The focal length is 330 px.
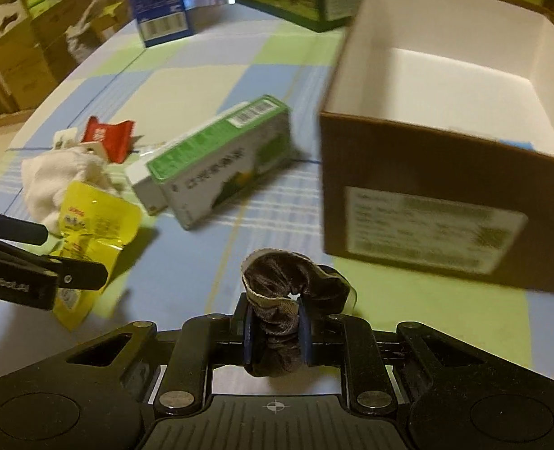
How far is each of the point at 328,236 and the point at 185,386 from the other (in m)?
0.165

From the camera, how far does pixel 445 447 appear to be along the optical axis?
1.65 inches

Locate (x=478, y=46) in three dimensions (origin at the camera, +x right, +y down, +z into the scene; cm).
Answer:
(27.3, -24.0, 34.9)

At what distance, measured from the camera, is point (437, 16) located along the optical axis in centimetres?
34.0

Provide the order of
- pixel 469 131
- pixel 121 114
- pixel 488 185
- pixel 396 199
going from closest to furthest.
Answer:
pixel 488 185 < pixel 396 199 < pixel 469 131 < pixel 121 114

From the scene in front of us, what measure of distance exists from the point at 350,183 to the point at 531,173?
93mm

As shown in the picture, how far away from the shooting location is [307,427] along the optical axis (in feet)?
0.168

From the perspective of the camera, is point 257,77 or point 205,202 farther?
point 257,77

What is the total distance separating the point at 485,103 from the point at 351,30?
0.751 feet

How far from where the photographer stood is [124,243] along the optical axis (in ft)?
0.776

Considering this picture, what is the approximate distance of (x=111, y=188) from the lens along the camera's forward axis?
28.9cm

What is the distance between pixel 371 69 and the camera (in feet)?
1.211

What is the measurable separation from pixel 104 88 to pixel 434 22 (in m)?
0.477

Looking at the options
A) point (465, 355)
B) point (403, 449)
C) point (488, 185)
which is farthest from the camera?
point (488, 185)

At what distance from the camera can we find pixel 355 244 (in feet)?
0.698

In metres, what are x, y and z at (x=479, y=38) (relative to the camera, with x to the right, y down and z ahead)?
(0.270, -0.247, 0.339)

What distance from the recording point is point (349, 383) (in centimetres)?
6.4

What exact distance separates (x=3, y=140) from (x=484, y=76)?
1462 millimetres

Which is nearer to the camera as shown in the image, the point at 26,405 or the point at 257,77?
the point at 26,405

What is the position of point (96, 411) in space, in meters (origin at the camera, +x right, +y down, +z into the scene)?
(-0.033, 0.035, 0.049)

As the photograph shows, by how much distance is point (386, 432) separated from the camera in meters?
0.049

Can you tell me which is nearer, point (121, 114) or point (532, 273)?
point (532, 273)

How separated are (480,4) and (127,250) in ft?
1.590
